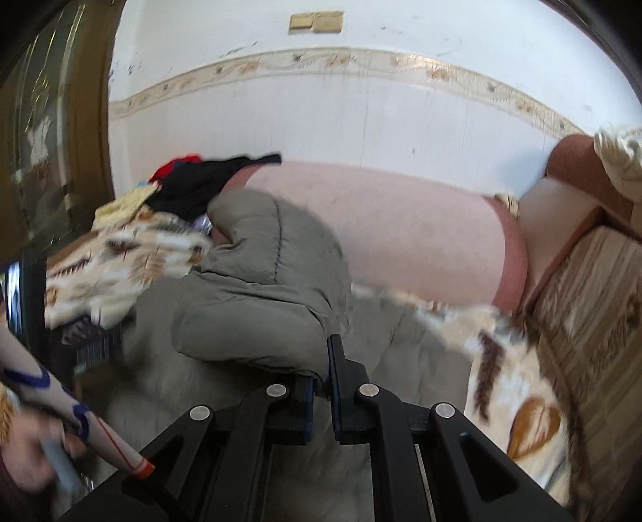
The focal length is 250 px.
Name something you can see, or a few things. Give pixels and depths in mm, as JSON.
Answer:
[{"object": "sofa", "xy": [385, 224], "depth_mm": 483}]

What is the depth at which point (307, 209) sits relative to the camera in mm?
514

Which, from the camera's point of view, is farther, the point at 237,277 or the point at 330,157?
the point at 330,157

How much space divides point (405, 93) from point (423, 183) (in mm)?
284

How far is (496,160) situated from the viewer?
543 mm

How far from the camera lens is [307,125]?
2.173ft

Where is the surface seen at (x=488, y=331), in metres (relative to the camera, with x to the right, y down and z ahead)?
(0.345, 0.109, 0.403)

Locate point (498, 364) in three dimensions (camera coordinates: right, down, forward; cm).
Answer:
(32.2, 15.6, 32.9)

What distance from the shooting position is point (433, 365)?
27.7 centimetres

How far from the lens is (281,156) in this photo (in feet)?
2.403

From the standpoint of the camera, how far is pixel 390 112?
578 mm

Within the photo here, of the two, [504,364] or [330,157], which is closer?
[504,364]

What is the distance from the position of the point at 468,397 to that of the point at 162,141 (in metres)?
1.288

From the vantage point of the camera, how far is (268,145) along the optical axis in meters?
0.724

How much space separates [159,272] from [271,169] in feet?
1.269

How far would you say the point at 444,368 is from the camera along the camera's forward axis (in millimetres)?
268

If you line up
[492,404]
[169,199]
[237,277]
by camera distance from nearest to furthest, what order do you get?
[237,277], [492,404], [169,199]

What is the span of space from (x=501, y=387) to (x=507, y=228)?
1.223ft
